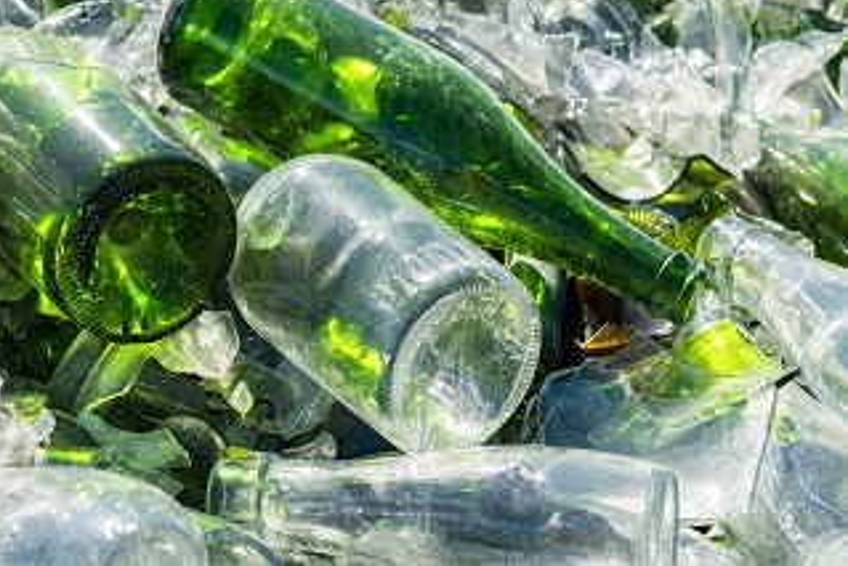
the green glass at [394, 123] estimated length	0.28 meters
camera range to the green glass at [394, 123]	1.27 meters
